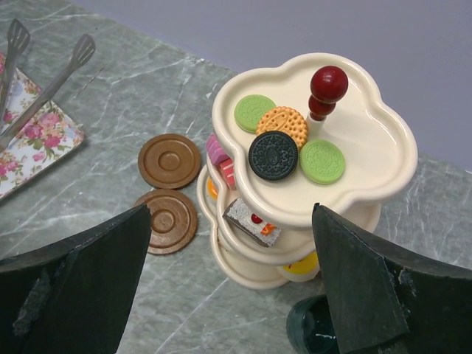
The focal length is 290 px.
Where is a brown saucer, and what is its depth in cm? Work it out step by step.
Pixel: (169, 161)
Opposite edges: (138, 161), (200, 161)
Size in the image = 200 − 138 = 62 px
Physical size ≈ 10.7 cm
Distance = focal length × physical size / size in the image = 290 × 10.7 / 62 = 50.0 cm
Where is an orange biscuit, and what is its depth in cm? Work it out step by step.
Pixel: (285, 119)
Opposite edges: (262, 117), (307, 132)
Size in the image = √((307 − 262)² + (132 − 117)²) = 47 px
Physical size ≈ 4.5 cm
Distance = focal length × physical size / size in the image = 290 × 4.5 / 47 = 27.8 cm
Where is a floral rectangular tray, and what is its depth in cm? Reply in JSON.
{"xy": [51, 134], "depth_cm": 50.9}
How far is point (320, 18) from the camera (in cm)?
49.2
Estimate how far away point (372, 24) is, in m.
0.469
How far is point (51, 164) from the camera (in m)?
0.476
